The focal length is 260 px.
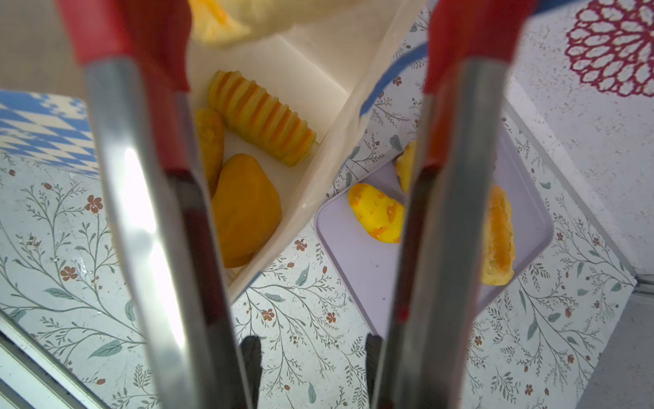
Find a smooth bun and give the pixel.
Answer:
[244, 209]

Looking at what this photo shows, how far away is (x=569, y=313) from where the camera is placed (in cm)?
49.7

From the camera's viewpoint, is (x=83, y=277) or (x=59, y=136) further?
(x=83, y=277)

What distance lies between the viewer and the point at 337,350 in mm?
365

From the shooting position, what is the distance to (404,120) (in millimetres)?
427

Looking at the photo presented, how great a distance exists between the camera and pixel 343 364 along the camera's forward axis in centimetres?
36.6

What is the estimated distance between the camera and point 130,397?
0.291 metres

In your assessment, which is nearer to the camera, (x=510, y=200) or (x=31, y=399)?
(x=31, y=399)

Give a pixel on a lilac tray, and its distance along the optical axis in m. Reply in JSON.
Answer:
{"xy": [350, 265], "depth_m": 0.376}

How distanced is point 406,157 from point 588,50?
1.036 feet

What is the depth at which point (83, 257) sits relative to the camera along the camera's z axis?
0.288m

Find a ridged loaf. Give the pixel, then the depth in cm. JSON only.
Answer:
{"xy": [262, 117], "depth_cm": 30.9}

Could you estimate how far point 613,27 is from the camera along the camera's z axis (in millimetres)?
370

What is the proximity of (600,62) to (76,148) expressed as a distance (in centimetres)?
61.7

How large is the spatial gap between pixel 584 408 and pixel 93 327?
2.727 ft

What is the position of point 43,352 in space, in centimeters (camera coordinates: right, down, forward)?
(-31.3, 15.3, 27.1)

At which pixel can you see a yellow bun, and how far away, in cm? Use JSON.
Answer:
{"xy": [376, 211], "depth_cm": 35.5}

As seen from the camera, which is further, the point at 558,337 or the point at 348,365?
the point at 558,337

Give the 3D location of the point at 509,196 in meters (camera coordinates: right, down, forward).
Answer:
(0.319, -0.014, 0.473)

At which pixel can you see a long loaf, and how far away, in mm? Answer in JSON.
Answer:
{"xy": [498, 234], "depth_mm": 404}

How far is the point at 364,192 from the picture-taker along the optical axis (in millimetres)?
358

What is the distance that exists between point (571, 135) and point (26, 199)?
828 mm
